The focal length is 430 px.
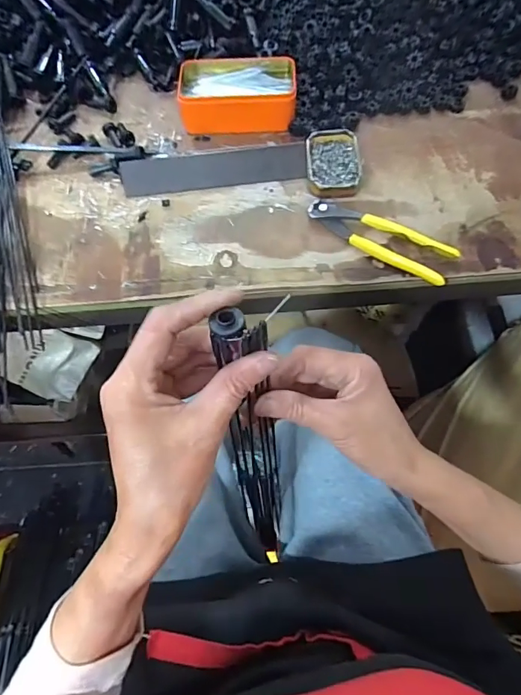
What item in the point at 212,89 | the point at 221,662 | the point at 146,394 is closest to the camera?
the point at 146,394

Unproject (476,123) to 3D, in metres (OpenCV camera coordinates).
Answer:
(0.263, -0.271, 0.528)

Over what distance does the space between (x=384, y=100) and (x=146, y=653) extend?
655 mm

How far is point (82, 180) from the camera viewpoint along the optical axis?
1.747 ft

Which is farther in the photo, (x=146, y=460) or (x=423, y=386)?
(x=423, y=386)

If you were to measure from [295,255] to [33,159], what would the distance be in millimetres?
352

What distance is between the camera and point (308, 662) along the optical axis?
1.235ft

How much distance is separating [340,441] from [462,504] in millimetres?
105

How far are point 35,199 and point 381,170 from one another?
412 mm

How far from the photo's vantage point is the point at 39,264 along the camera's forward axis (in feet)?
1.583

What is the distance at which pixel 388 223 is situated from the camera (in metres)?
0.466

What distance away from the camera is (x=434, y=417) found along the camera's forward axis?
2.799 ft

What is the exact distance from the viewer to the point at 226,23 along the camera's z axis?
0.558 m

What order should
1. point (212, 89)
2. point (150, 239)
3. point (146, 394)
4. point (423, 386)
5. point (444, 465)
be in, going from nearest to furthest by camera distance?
point (146, 394) → point (444, 465) → point (150, 239) → point (212, 89) → point (423, 386)

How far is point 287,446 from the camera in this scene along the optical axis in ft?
1.571

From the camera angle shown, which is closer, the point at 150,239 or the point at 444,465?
the point at 444,465

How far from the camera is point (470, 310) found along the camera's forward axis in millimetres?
1123

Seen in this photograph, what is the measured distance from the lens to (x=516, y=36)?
566mm

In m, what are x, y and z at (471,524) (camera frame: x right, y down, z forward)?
(0.155, 0.130, 0.317)

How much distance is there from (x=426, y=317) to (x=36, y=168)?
1.002 meters

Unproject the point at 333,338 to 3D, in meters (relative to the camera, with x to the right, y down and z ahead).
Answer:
(0.090, -0.011, 0.533)

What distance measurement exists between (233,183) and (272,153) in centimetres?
5.6

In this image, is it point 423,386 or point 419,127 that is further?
point 423,386
